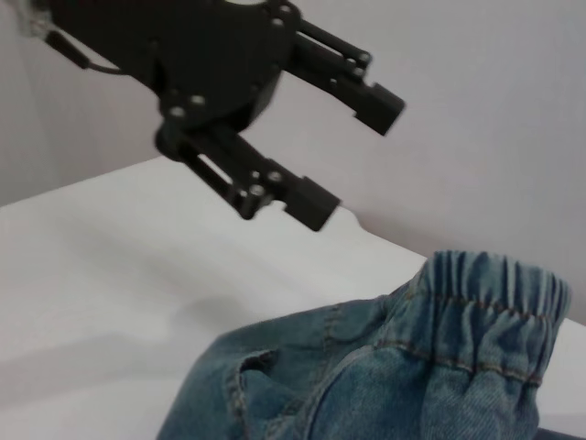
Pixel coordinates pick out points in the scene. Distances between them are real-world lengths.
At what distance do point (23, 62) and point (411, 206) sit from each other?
911 mm

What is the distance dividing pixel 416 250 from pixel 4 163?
914 millimetres

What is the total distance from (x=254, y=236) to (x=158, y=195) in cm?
19.0

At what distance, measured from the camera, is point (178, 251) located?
58.5 cm

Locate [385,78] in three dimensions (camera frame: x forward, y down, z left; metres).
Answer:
(0.527, -0.136, -0.081)

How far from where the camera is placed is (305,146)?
66.2 cm

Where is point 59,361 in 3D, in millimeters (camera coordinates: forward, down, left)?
(441, 110, 188)

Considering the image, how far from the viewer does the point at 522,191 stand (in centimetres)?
45.8

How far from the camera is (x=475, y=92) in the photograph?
0.457m

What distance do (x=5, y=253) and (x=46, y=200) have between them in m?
0.143

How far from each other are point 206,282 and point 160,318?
0.060 m

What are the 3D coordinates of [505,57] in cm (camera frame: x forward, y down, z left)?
(42.6, -12.5, -15.7)

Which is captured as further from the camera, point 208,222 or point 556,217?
point 208,222

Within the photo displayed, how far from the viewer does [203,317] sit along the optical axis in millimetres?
477

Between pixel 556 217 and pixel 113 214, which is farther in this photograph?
pixel 113 214

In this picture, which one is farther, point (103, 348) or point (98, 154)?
point (98, 154)

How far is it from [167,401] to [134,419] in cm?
2.4

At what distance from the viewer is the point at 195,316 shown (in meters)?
0.478

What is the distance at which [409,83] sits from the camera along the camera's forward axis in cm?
50.6

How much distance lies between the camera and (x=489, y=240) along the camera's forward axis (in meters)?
0.502

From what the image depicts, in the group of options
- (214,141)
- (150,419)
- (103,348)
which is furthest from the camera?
(103,348)

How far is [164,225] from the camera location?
0.644 metres

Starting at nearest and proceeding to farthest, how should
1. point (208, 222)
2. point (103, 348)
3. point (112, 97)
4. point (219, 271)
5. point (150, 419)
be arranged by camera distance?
point (150, 419) → point (103, 348) → point (219, 271) → point (208, 222) → point (112, 97)
